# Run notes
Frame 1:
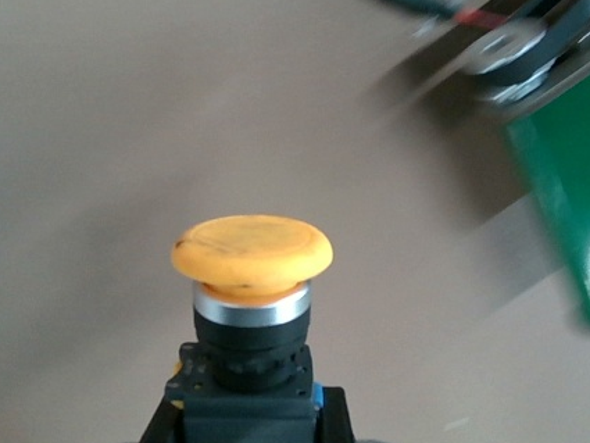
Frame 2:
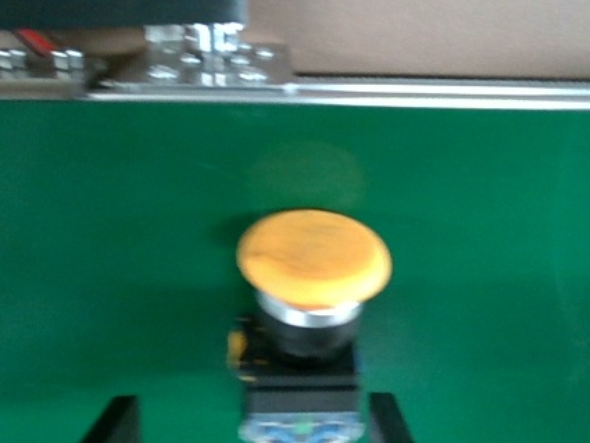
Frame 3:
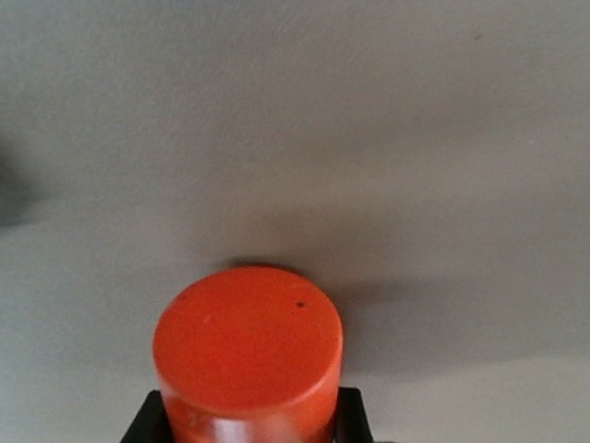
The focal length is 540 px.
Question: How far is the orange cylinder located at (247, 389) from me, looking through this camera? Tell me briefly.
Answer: It's about 11.7 centimetres away.

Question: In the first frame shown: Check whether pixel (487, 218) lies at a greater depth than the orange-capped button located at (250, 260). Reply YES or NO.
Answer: YES

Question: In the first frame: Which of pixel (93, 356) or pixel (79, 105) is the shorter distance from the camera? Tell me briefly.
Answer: Closer: pixel (79, 105)

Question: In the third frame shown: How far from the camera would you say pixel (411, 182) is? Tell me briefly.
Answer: The camera is 12.5 centimetres from pixel (411, 182).

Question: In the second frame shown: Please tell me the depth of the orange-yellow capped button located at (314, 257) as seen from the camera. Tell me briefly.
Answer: That's 15.1 centimetres.

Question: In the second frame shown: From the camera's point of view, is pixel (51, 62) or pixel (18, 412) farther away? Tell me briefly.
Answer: Probably pixel (18, 412).

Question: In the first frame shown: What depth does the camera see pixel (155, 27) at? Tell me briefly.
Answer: 22.5 centimetres.

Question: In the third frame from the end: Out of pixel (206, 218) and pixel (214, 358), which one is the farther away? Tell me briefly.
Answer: Pixel (206, 218).

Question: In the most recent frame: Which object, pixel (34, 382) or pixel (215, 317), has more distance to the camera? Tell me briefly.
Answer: Probably pixel (34, 382).

